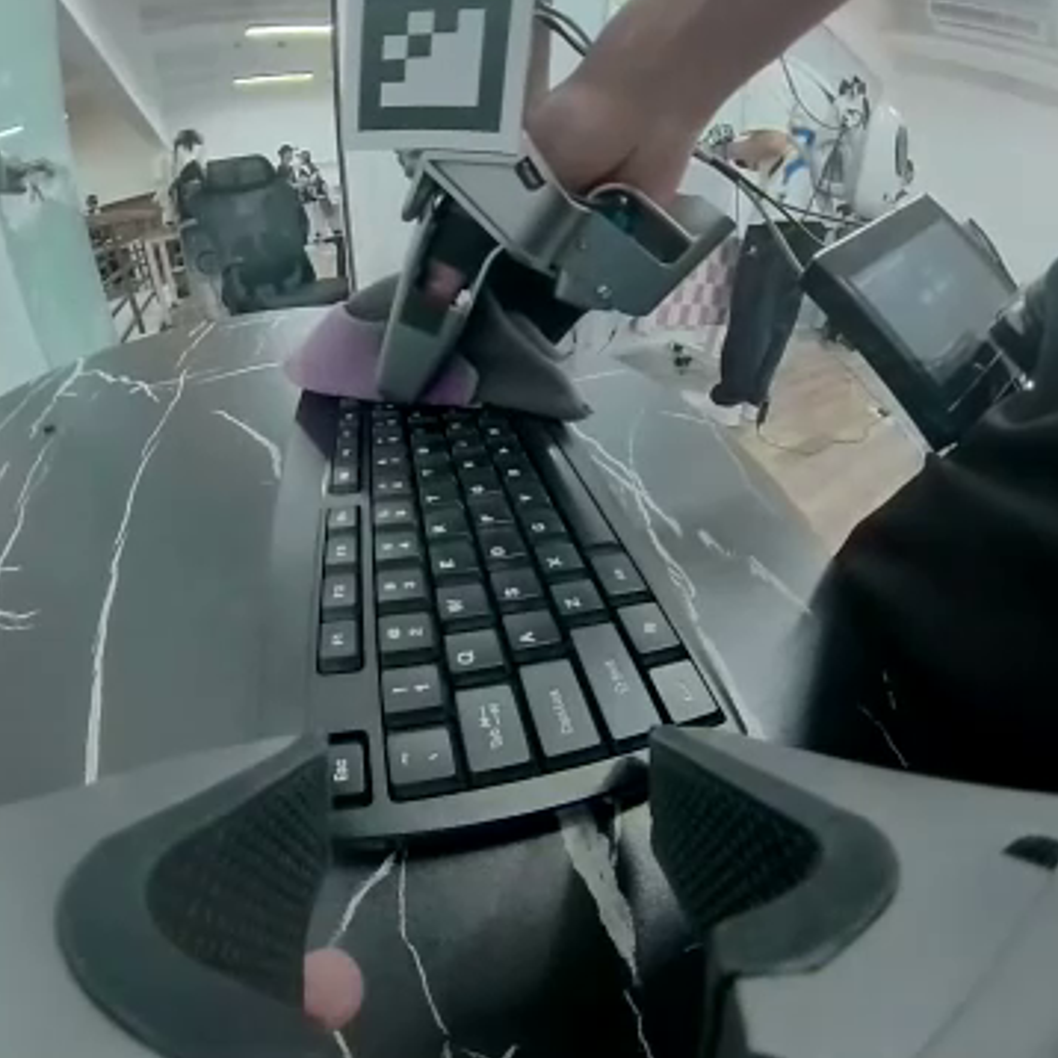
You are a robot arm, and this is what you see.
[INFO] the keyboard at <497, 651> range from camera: 12.9 cm.
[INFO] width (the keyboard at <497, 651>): 11.2 cm.
